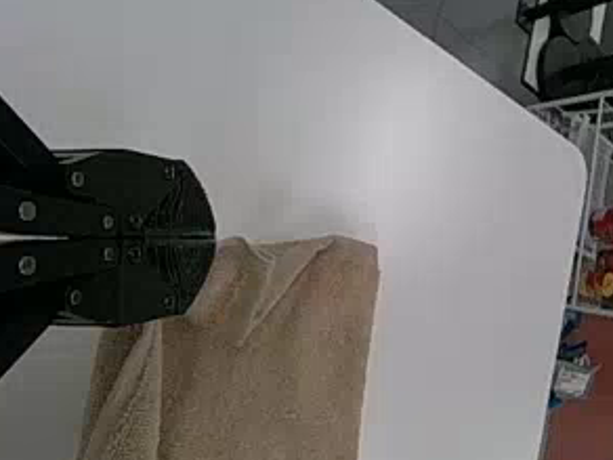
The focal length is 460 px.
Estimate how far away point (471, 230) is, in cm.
43.8
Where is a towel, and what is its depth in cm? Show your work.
Pixel: (223, 412)
Opposite edges: (95, 364), (366, 364)
Apparent size = 366 - 95 = 271 px
Real size: about 18.9 cm
Depth = focal length * real size / apparent size = 460 * 18.9 / 271 = 32.1 cm
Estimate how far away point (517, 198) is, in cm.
47.9
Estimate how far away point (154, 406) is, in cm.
23.8
